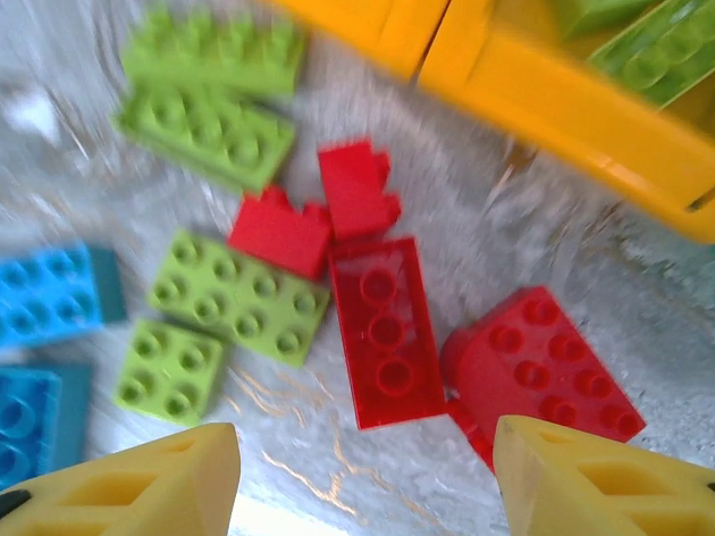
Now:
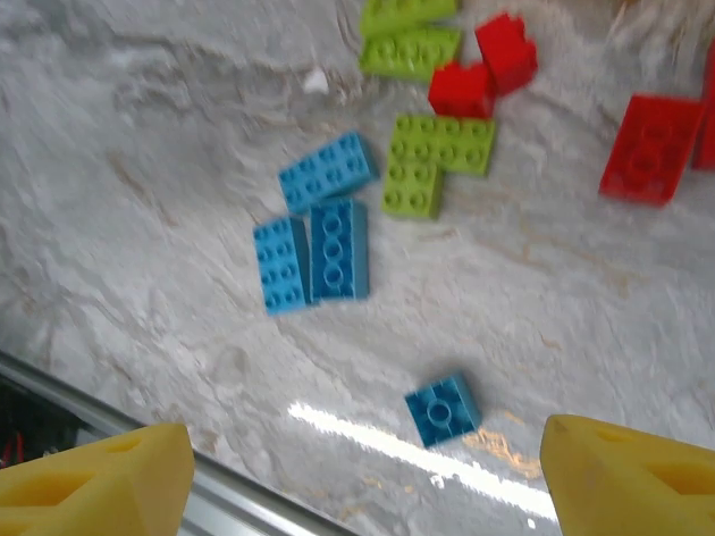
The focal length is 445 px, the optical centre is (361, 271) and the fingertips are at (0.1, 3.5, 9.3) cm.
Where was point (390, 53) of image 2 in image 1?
[177, 121]
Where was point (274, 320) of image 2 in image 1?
out of view
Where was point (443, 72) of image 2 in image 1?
[259, 202]
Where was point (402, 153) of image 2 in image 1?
[173, 303]
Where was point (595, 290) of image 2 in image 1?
out of view
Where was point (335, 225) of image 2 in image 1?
[17, 415]
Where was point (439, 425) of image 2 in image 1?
out of view
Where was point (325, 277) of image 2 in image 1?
out of view
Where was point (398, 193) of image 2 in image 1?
[151, 381]
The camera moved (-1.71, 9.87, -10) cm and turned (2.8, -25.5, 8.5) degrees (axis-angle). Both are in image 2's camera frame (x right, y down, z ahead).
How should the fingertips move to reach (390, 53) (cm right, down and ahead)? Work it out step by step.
In image 1: (177, 121)
Lens distortion: small
Without the rotation = (177, 121) rotated by (-2.8, 25.5, -8.5) degrees = (369, 168)
Disparity in y = 168 − 53 = 115 px
Pixels from centre = 168 − 271 = -103 px
Depth = (focal length × move down − pixels from centre × move ahead) / disparity = (445 × 9.87 − (-103) × (-10)) / 115 = (4392.15 − 1030) / 115 = 3362.15 / 115 = 29.2 cm
Right of the camera = (x − centre x) × depth / focal length = (390 − 361) × 29.2 / 445 = 1.9 cm
Down from the camera = (y − centre y) × depth / focal length = (53 − 271) × 29.2 / 445 = -14.3 cm
From the fingertips = (right, down, depth) − fingertips = (1.9, -14.3, 29.2) − (0.1, 3.5, 9.3) = (1.8, -17.8, 19.9) cm
Would closing now pinch that exact spot? no
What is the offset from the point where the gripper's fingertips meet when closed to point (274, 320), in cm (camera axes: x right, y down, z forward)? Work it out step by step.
In image 1: out of view, so can't triangulate
Depth ≈ 32.1 cm
Right of the camera = (x − centre x) × depth / focal length = (274 − 361) × 32.1 / 445 = -6.3 cm
Down from the camera = (y − centre y) × depth / focal length = (320 − 271) × 32.1 / 445 = 3.5 cm
From the fingertips = (right, down, depth) − fingertips = (-6.3, 3.5, 32.1) − (0.1, 3.5, 9.3) = (-6.4, 0.0, 22.8) cm
Would closing now pinch that exact spot? no
